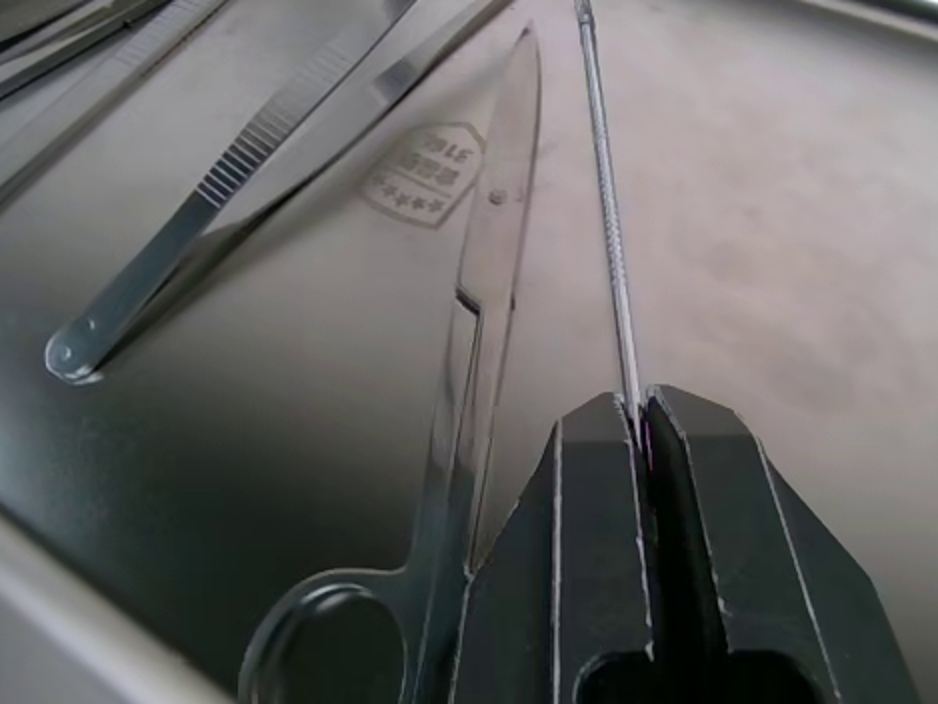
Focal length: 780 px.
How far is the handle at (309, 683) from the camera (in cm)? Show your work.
True span ≈ 2.2 cm
Edges: (239, 683), (415, 683)
Apparent span = 415 − 239 = 176 px
Distance from the camera = focal length × true span / apparent span = 780 × 2.2 / 176 = 9.8 cm
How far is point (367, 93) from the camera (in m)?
0.16
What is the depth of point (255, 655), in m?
0.09
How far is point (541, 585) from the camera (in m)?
0.06
